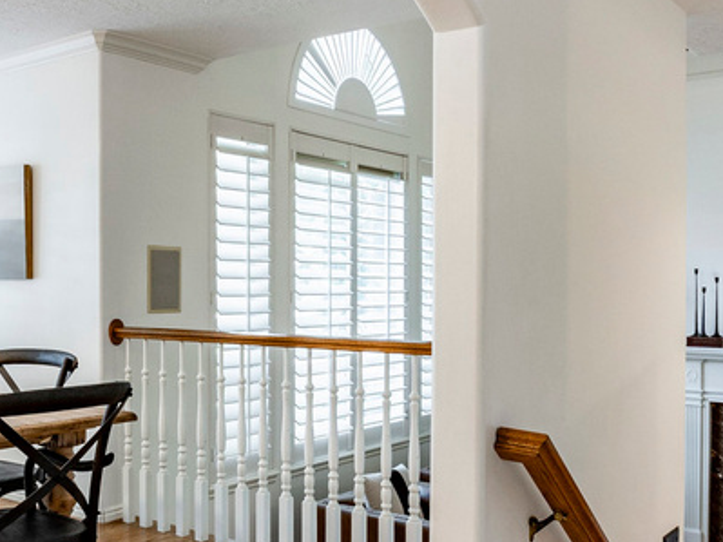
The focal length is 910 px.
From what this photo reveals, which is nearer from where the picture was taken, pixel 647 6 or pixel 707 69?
pixel 647 6

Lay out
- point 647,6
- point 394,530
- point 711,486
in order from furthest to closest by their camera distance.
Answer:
1. point 711,486
2. point 394,530
3. point 647,6

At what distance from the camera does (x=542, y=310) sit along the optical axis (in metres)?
2.24

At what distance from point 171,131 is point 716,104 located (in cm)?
345

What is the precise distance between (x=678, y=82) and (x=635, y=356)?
0.95 m

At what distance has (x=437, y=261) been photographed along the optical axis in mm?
2049

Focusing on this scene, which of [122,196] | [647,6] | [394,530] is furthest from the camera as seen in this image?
[122,196]

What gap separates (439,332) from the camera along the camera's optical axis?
203 cm

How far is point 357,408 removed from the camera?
372cm

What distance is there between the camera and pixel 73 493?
251 centimetres

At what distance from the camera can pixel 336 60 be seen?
20.5 feet

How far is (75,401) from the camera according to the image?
2408 mm

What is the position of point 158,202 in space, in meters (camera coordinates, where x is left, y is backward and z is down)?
(1.06, -4.60, -0.36)

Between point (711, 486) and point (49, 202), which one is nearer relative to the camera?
point (49, 202)

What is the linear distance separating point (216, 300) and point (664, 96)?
2692mm

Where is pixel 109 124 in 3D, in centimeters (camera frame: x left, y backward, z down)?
(124, -432, -72)

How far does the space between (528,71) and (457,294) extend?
56 cm

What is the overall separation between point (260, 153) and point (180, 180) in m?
0.79

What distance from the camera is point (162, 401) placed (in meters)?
4.32

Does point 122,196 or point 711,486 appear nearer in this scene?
point 122,196

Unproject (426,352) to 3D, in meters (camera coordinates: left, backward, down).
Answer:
(-0.21, -3.31, 0.29)

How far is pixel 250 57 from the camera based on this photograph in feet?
17.7

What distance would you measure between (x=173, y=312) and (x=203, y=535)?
117cm
